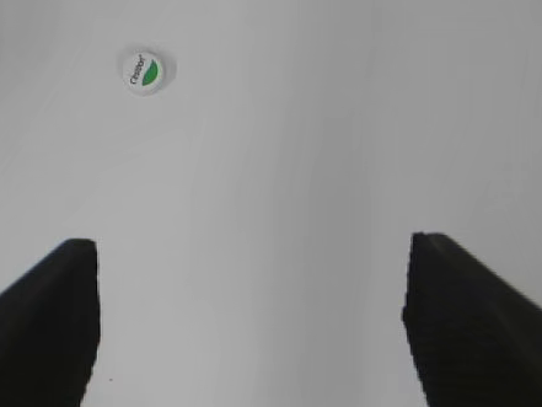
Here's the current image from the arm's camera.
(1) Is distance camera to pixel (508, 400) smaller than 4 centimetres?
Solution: no
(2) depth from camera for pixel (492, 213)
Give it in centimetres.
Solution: Around 45.2 centimetres.
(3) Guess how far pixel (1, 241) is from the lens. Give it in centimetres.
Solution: 42.8 centimetres.
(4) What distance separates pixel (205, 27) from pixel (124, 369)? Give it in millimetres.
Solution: About 253 millimetres.
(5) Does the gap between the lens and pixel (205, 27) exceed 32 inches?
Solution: no
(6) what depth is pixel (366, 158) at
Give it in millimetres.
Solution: Depth: 449 millimetres.
